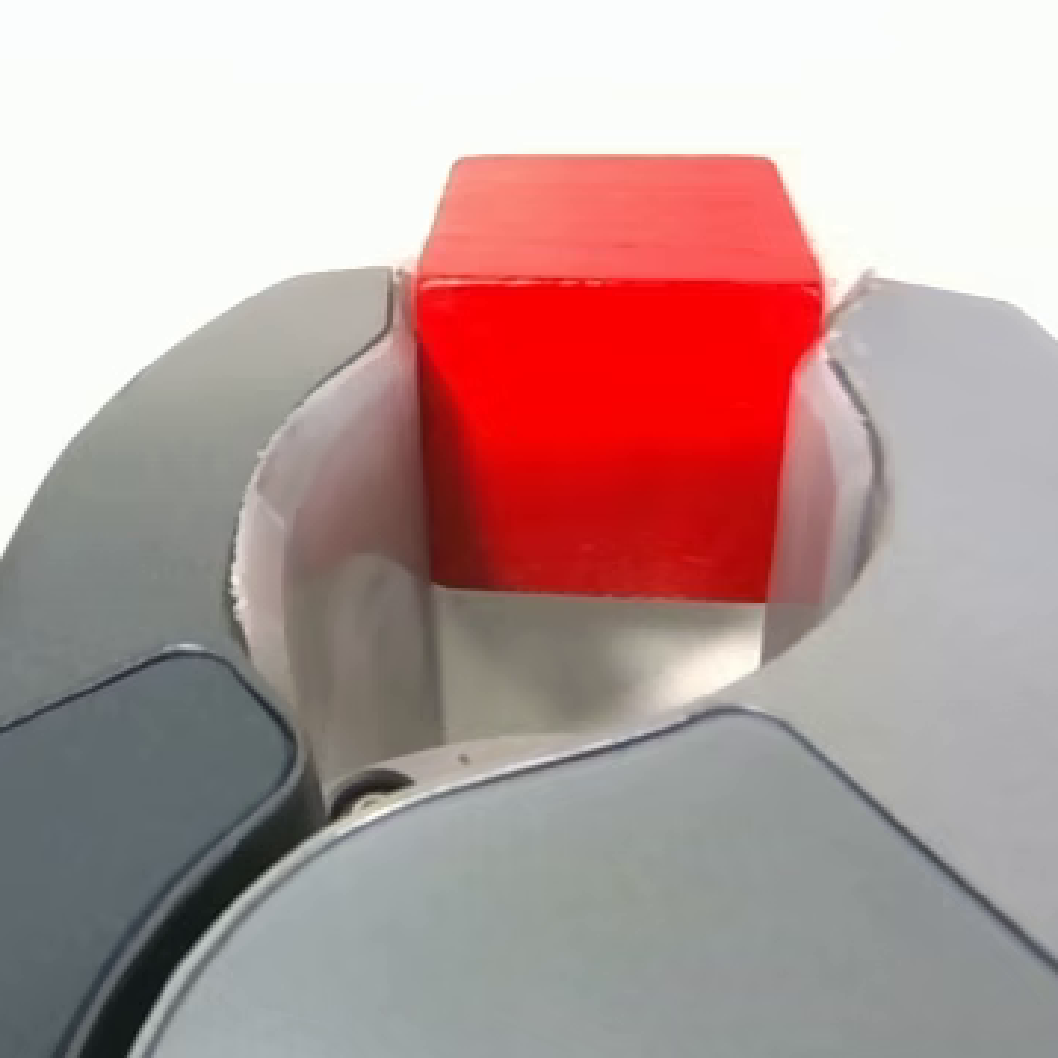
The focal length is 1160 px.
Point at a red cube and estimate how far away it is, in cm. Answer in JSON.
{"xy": [616, 308], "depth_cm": 10.2}
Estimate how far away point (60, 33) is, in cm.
15.1
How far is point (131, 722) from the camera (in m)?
0.070
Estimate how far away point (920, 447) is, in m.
0.081
